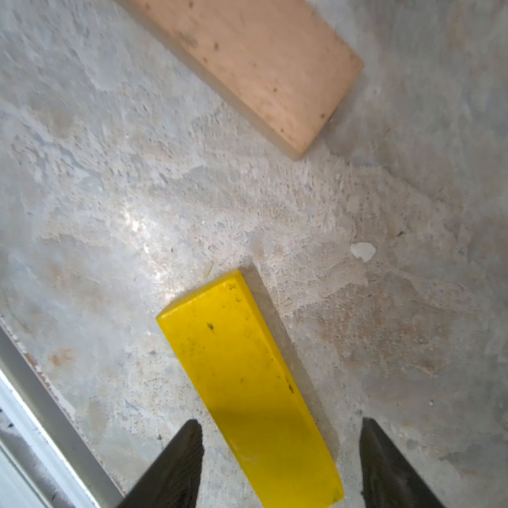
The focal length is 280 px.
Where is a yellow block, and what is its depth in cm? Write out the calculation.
Location: (213, 325)
Edge pixels: (216, 422), (294, 382)
Span in pixels = sqrt((294 - 216)^2 + (422 - 382)^2) = 88 px
True span: about 3.0 cm
Depth = focal length * true span / span in pixels = 280 * 3.0 / 88 = 9.5 cm
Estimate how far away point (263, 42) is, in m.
0.083
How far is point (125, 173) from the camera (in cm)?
9.9
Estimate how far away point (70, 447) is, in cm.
11.3
